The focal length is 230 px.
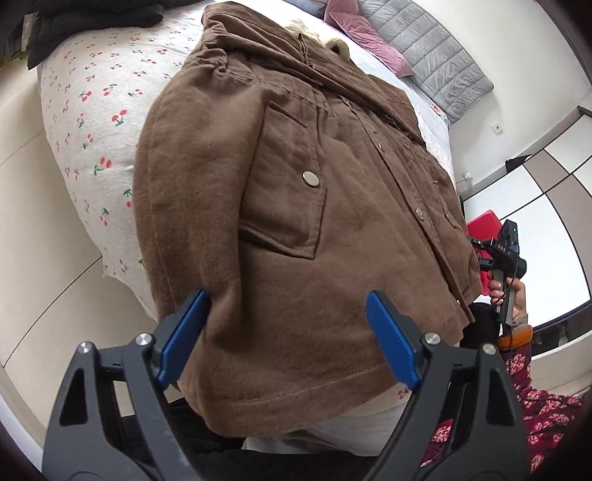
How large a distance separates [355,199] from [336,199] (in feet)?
0.075

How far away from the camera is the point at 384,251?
0.170m

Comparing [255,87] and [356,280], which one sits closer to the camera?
[356,280]

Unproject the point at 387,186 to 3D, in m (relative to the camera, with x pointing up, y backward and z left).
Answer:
(0.057, -0.244, -0.117)

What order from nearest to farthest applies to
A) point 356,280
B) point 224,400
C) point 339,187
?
point 224,400 < point 356,280 < point 339,187

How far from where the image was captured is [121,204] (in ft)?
0.402

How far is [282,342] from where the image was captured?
0.112m

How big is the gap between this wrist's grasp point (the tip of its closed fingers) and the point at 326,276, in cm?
2.7

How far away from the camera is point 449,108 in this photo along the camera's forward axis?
1.287 metres

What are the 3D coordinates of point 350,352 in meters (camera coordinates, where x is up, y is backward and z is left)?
(-0.069, -0.119, -0.038)

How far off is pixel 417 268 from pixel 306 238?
110mm

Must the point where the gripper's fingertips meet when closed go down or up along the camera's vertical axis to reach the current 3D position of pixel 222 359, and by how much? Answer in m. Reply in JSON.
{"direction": "down", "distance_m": 0.028}

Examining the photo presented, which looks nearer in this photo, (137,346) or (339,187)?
(137,346)

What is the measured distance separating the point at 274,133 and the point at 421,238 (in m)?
0.186

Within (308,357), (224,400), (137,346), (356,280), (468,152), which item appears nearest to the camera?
(137,346)

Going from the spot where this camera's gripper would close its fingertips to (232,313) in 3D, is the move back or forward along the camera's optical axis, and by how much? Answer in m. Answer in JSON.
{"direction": "back", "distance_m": 0.027}

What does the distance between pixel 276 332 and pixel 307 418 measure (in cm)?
5.4

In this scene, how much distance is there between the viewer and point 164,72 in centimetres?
17.3

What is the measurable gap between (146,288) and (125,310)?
0.572 m

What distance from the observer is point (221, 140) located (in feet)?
0.447

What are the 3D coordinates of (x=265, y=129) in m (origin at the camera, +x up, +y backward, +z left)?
(0.087, -0.173, 0.018)

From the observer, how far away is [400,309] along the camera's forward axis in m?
0.147

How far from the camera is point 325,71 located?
0.312m

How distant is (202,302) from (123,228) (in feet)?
0.274

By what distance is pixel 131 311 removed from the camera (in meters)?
0.533

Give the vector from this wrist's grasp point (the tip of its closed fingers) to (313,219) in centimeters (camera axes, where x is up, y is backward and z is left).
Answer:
(4.6, -2.7, -1.9)

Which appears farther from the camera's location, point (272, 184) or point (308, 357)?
point (272, 184)
